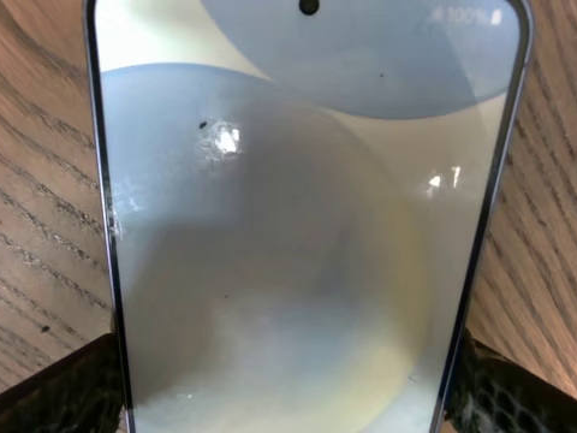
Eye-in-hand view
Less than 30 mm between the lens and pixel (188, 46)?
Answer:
no
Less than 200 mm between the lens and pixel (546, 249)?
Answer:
yes
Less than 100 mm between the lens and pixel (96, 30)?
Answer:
yes
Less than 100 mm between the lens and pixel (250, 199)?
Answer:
yes
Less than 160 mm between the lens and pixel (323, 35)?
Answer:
yes
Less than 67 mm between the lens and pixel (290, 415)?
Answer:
no
